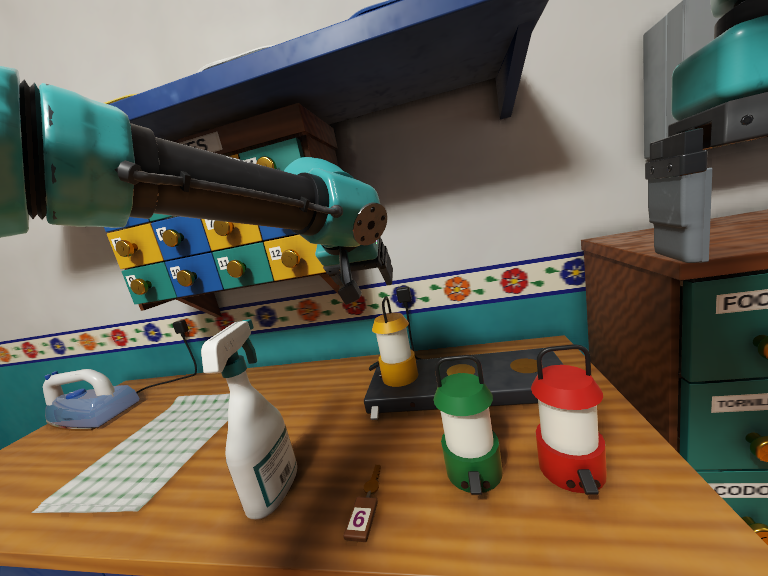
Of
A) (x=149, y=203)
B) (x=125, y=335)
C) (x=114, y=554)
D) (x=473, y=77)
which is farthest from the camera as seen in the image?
(x=125, y=335)

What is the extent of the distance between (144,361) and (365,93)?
111.4 centimetres

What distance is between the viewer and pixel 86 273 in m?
1.01

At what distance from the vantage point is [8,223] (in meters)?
0.17

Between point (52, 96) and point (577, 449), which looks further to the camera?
point (577, 449)

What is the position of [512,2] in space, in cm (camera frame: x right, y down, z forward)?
(17.5, -38.9, 41.9)

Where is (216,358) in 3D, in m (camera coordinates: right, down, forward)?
(-0.216, 0.091, 0.397)

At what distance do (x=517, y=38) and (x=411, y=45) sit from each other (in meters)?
0.18

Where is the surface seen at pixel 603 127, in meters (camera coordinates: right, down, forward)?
(0.476, -0.348, 0.666)

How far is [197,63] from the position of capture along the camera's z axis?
781 millimetres

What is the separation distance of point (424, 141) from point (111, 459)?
97.8cm

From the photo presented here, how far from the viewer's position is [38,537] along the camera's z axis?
1.595 feet

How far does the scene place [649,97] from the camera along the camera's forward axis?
62.2 centimetres

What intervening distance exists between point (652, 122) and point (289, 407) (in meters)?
0.98

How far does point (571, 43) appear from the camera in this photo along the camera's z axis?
63.9 cm

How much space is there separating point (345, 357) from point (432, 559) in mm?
608

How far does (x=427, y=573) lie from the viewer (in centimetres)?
33.3

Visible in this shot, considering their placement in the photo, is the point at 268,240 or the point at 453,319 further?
the point at 453,319

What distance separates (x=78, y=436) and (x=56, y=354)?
575mm

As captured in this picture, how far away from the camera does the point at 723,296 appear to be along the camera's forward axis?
42.6 cm

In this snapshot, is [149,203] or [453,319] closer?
[149,203]

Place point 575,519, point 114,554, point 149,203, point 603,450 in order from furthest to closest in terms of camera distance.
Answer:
point 114,554 → point 603,450 → point 575,519 → point 149,203

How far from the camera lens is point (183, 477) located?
55.4 centimetres
